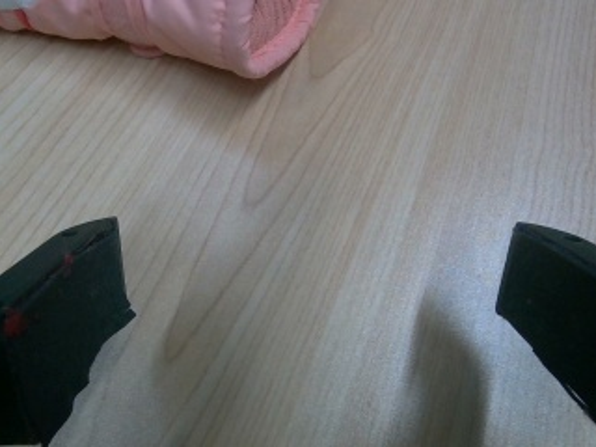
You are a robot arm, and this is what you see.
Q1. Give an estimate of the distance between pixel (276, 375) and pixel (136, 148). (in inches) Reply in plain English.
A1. Close to 3 in.

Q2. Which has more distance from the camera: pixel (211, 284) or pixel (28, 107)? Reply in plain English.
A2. Looks like pixel (28, 107).

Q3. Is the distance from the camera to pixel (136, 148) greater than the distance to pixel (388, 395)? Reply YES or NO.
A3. YES

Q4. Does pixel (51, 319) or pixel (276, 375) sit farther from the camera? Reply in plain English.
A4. Looks like pixel (276, 375).

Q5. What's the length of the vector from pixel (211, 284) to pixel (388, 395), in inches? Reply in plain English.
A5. Around 2 in.

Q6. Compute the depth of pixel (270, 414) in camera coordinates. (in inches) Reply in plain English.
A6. 4 in, roughly.

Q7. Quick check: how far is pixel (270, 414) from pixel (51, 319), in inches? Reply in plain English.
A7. Roughly 2 in in a straight line.

